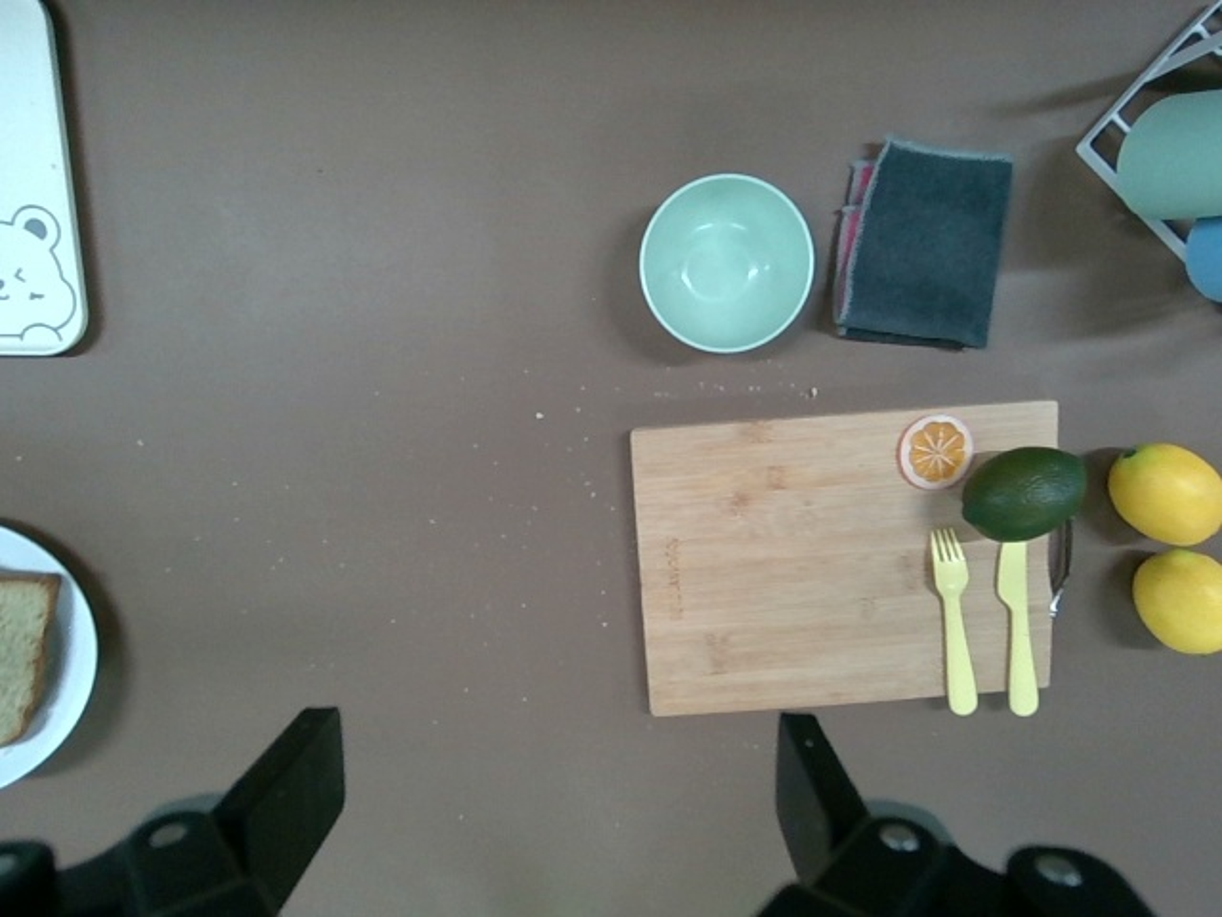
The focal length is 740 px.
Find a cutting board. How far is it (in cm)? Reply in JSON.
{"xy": [841, 553], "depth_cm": 58.0}
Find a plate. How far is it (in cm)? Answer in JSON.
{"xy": [67, 669], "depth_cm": 59.2}
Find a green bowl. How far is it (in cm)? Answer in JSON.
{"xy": [728, 262], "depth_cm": 54.7}
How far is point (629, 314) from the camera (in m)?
0.566
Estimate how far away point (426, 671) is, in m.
0.616
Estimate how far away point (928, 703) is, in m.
0.615
